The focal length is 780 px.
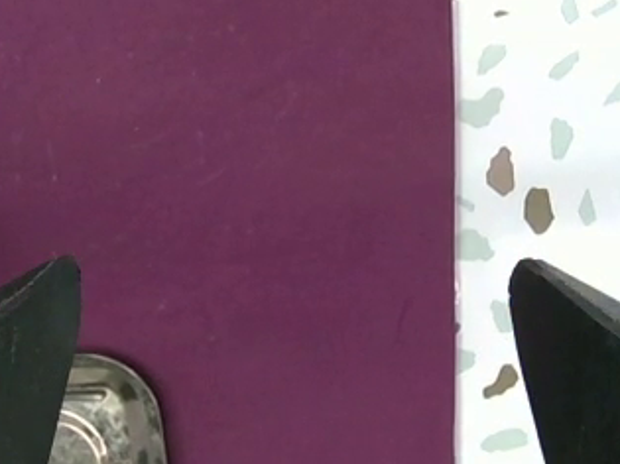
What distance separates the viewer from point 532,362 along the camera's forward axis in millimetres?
137

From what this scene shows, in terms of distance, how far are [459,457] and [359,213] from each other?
126mm

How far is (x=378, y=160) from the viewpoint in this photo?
0.341m

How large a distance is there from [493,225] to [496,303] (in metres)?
0.036

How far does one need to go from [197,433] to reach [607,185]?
0.731ft

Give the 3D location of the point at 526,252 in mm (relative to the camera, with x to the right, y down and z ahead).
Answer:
(95, 9, 343)

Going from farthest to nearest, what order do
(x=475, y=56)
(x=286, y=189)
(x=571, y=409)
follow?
(x=286, y=189) → (x=475, y=56) → (x=571, y=409)

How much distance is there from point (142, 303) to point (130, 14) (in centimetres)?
13.5

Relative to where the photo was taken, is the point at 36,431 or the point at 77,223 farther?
the point at 77,223

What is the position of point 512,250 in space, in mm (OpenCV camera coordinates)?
(89, 8, 344)

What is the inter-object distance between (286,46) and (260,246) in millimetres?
91

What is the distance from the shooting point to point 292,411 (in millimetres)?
374

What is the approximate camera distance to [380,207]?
0.345 m

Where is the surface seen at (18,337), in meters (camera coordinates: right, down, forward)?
(-0.044, 0.016, 0.117)

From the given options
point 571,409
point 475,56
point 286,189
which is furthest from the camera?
point 286,189

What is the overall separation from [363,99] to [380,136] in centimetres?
1.8

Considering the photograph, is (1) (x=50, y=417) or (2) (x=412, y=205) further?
(2) (x=412, y=205)

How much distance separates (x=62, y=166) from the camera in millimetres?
361

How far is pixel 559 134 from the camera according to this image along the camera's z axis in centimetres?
32.9

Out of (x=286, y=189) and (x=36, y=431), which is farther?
(x=286, y=189)

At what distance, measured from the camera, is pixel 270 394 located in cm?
37.3

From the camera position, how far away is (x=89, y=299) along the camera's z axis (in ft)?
1.229

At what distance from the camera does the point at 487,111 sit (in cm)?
33.1
